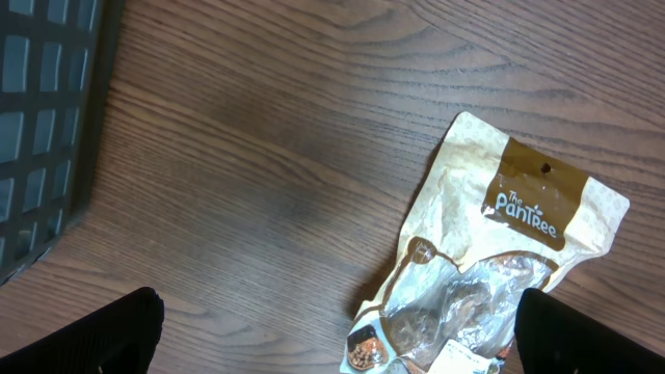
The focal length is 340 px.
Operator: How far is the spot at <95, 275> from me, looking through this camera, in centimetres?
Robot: Maybe 29.5 centimetres.
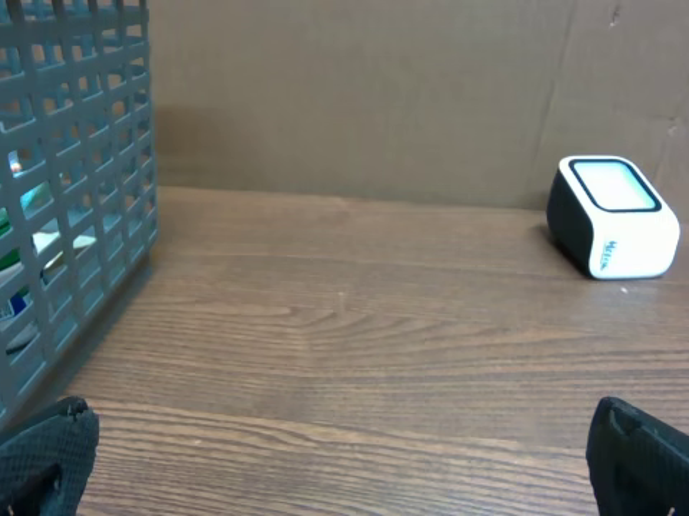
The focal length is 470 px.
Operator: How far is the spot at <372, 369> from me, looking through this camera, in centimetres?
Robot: Maybe 34.7 centimetres.
